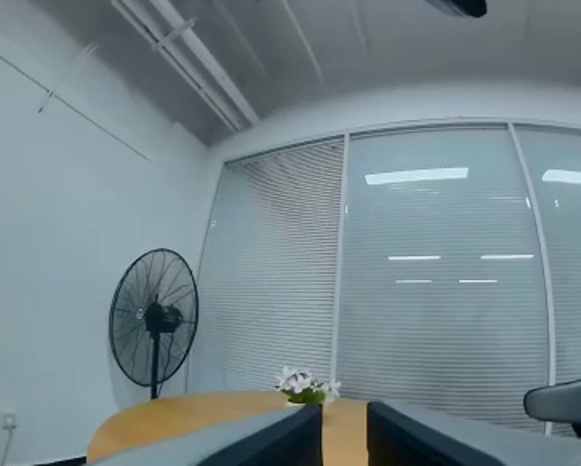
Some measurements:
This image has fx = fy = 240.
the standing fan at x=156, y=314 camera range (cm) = 132.0
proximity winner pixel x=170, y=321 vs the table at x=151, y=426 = table at x=151, y=426
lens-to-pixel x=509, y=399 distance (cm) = 64.1
